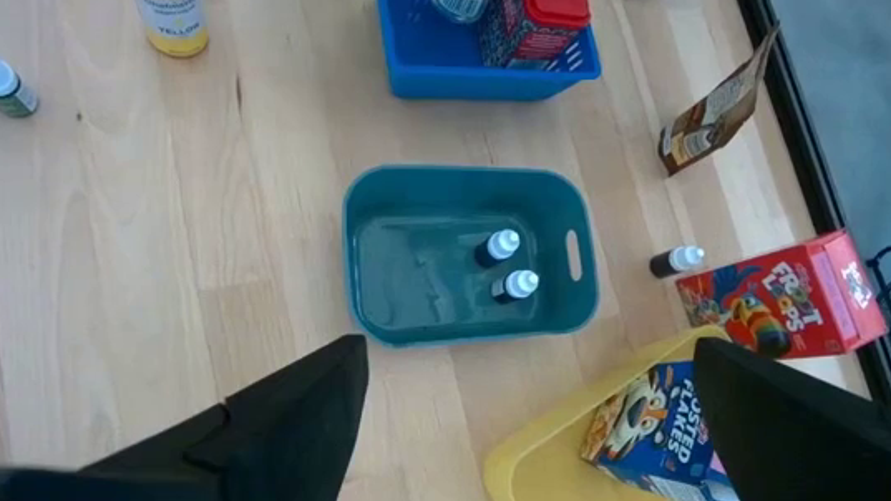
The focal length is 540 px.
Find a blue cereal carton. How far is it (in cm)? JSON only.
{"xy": [647, 445], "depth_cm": 31.7}
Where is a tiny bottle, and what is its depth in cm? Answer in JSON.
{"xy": [493, 252], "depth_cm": 35.2}
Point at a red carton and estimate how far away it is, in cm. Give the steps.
Position in the image: (788, 299)
Edge pixels: (766, 254), (797, 358)
Size in pixels = √((797 − 766)² + (358 − 254)²) = 109 px
Actual size ≈ 7.1 cm
Depth = focal length × actual size / size in pixels = 540 × 7.1 / 109 = 35.2 cm
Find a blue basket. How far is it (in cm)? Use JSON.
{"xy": [438, 72], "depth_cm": 34.3}
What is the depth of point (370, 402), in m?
0.34
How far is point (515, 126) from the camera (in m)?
0.42
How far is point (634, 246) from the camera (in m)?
0.43
